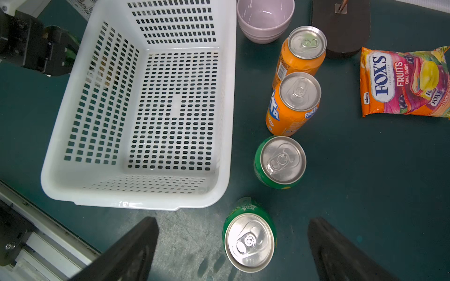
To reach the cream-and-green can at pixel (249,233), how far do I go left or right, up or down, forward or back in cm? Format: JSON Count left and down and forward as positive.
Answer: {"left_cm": -2.3, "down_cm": 8.4, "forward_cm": 5.3}
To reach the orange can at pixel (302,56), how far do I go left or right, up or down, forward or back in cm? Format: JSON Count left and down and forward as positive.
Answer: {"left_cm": -10.8, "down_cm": -8.5, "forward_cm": 20.0}
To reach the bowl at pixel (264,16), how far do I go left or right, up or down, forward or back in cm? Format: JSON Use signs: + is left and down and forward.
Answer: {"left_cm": -8.1, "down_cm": -16.0, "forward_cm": 38.7}
